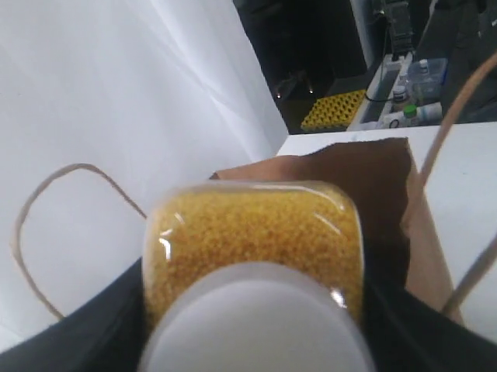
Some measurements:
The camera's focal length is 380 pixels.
Query: For alignment with the yellow-grain bottle at (x=252, y=228), how should the TCP move across and up or down in its own frame?
Result: 0.0 cm to the left, 2.8 cm up
Query: Depth estimate for the yellow-grain bottle at (x=252, y=228), please.
Result: 8.8 cm
